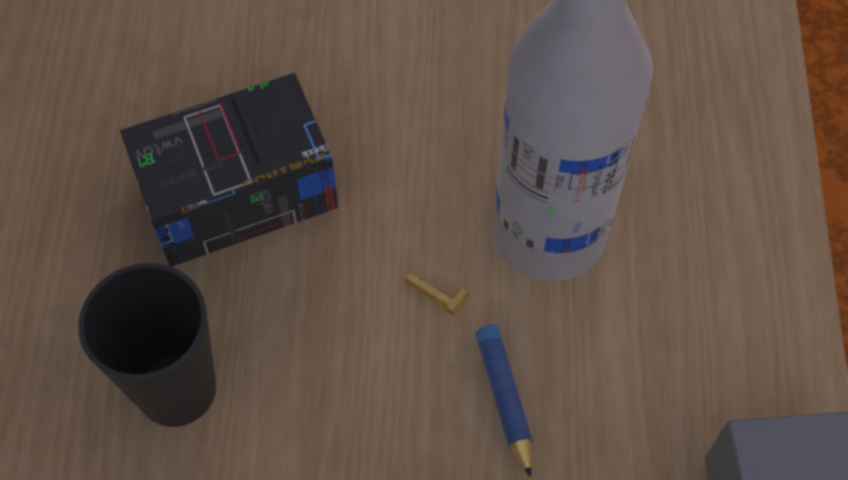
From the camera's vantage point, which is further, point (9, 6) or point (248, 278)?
point (9, 6)

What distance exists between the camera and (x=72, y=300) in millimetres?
800

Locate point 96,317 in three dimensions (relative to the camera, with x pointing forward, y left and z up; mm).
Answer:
(693, 183, -43)

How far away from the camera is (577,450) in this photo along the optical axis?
0.753 meters

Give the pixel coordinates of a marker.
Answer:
(506, 394)

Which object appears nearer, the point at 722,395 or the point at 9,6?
the point at 722,395

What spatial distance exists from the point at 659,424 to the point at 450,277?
6.36 inches

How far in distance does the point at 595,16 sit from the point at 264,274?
0.309 m

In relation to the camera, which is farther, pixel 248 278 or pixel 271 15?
pixel 271 15

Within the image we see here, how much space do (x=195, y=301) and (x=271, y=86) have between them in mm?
170

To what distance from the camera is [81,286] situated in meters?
0.804

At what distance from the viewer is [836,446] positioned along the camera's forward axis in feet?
2.234

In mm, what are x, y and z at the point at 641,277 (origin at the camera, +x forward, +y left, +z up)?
(807, -141, -24)

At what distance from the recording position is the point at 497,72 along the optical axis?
0.882m

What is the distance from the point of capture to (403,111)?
867 mm

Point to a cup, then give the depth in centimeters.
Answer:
(150, 338), 75.3 centimeters

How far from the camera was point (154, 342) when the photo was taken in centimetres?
75.8

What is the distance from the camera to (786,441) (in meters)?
0.682
